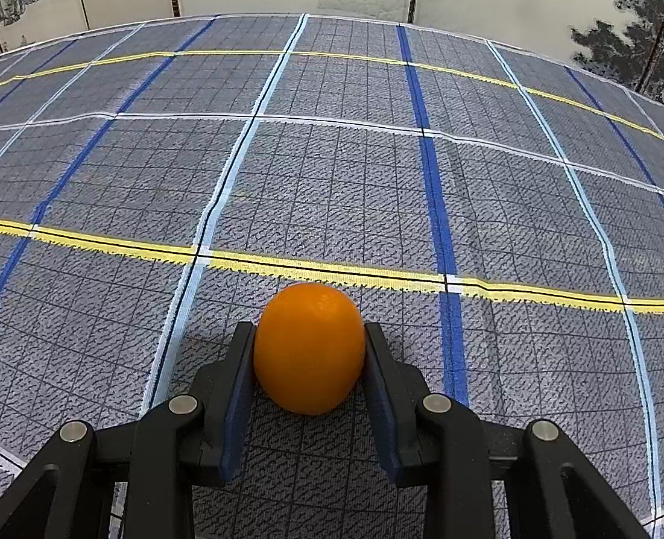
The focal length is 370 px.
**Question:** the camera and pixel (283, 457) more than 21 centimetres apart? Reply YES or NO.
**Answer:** NO

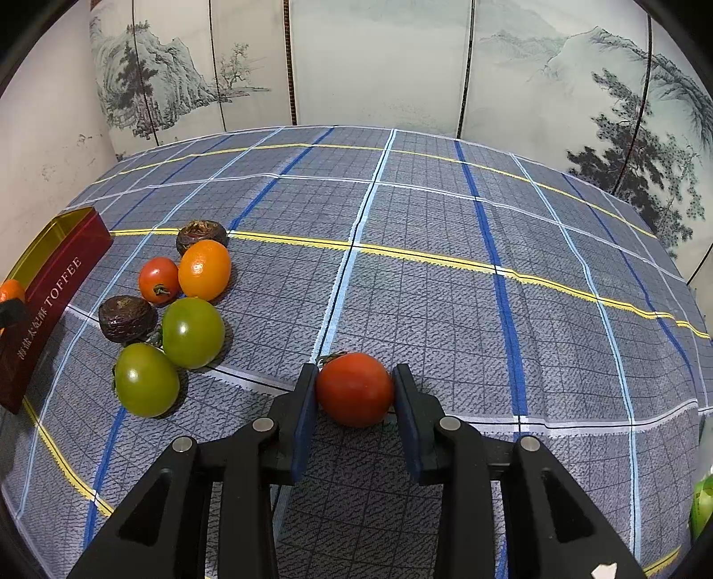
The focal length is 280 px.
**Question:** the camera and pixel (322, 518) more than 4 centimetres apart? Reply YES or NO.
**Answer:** YES

